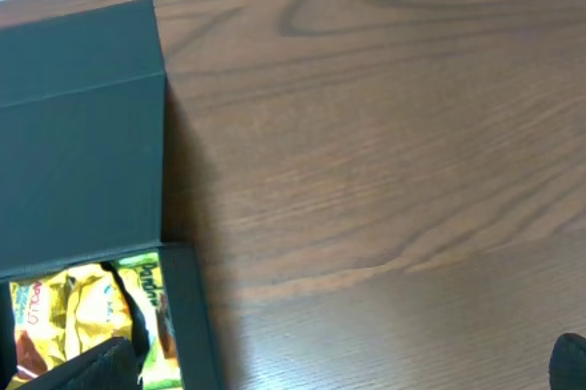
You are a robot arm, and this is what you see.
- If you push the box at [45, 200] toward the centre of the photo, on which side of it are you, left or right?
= left
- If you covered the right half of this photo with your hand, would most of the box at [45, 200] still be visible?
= yes
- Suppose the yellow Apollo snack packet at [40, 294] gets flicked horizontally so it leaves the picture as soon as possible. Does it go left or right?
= left
